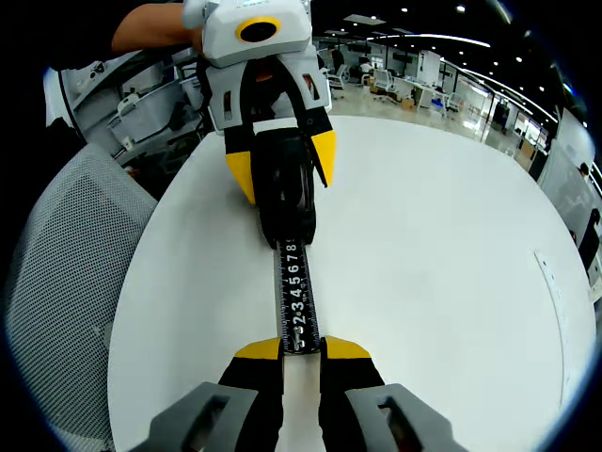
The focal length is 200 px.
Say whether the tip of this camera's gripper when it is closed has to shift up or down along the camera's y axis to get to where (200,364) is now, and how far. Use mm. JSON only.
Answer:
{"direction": "down", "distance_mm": 31}

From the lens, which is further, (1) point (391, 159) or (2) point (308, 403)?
(1) point (391, 159)

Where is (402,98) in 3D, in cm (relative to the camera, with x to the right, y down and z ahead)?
(189.7, -271.2, 272.9)

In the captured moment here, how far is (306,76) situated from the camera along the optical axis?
116mm

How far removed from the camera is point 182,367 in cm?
10.9

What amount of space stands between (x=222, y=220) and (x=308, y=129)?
12.7 cm

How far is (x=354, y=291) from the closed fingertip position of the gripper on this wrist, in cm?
4.7

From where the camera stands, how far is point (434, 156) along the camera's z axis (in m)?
0.282

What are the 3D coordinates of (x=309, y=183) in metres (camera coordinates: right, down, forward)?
(0.005, -0.043, 0.145)

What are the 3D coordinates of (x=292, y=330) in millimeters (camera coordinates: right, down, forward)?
(-7, 57, 117)

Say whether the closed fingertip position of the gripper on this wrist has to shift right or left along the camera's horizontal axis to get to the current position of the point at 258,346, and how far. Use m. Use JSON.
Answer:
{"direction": "left", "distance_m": 0.027}

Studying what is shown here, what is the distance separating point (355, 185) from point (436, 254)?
121 mm

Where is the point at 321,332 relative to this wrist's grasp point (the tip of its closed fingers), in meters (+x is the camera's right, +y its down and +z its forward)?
(0.009, 0.003, 0.003)

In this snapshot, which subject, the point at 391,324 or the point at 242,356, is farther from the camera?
the point at 391,324

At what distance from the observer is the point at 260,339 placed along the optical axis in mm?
127

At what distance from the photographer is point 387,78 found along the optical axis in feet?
8.867

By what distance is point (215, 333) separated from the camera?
0.422 ft

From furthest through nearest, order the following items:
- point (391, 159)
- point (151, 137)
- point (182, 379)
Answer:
point (151, 137), point (391, 159), point (182, 379)

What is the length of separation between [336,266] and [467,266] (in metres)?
0.139

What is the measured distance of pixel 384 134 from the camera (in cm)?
33.1

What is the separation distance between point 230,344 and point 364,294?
10.7cm

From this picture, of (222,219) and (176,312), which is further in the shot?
(222,219)

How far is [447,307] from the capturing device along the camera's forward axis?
0.129m

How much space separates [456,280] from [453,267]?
0.044 feet

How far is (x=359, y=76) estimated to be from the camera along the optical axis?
324.2 centimetres

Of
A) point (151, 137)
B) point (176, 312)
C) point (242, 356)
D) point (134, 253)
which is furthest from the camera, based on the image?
point (151, 137)

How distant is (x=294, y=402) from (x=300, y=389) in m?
0.011
